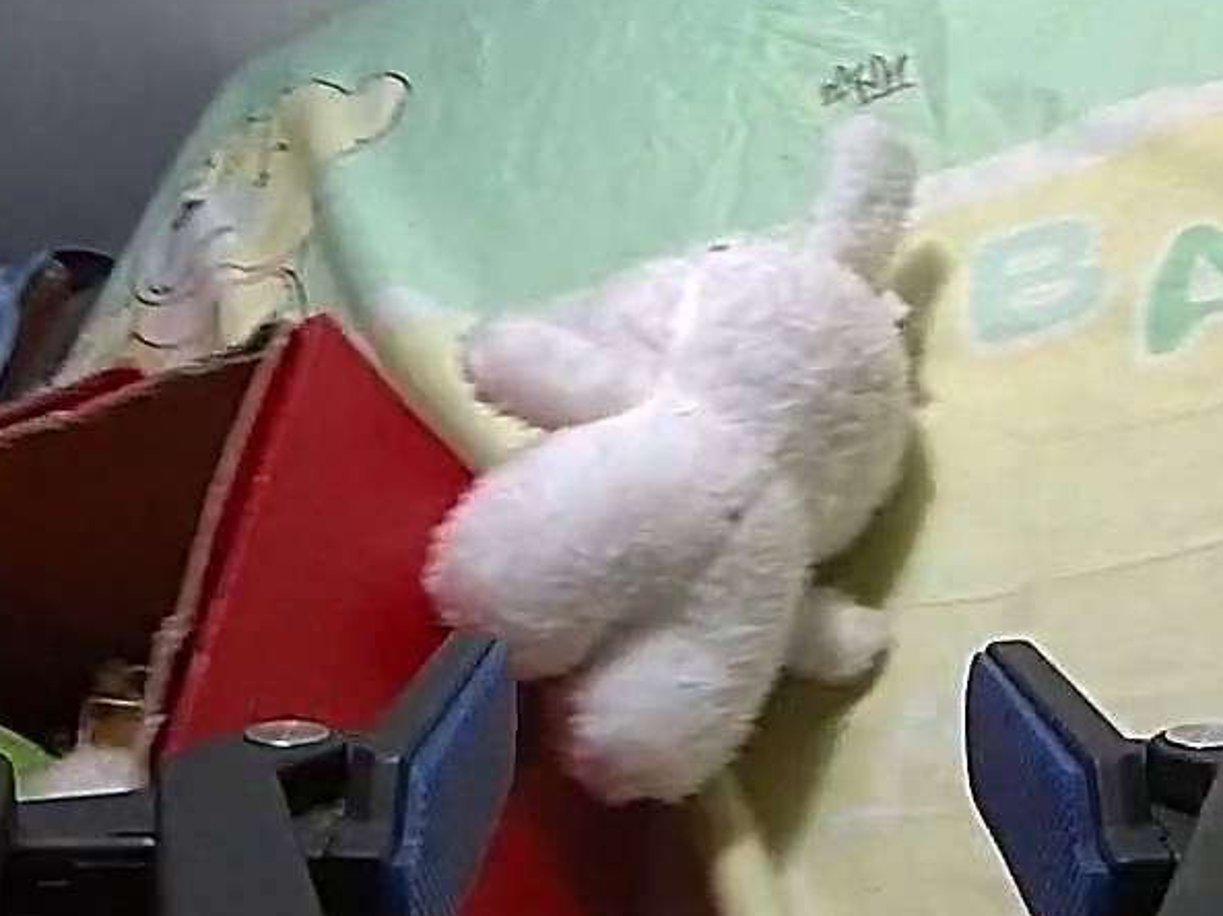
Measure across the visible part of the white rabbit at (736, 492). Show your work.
Real size ≈ 9.8 cm
Edges: (613, 274), (843, 682)
Apparent size = sqrt((843 - 613)^2 + (682 - 274)^2) = 468 px
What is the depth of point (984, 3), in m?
0.47
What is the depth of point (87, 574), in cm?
32.8
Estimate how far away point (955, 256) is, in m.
0.40
